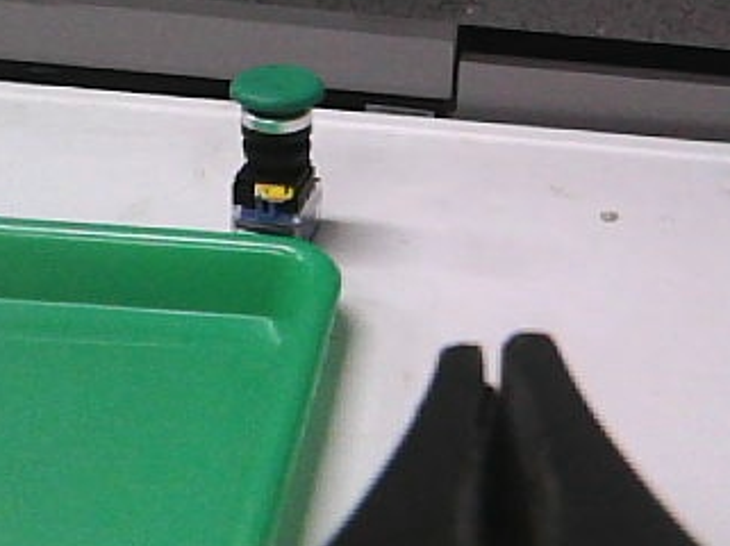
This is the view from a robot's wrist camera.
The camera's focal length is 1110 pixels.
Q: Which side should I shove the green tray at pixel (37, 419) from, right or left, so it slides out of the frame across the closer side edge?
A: Right
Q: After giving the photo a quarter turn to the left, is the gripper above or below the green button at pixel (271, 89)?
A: Above
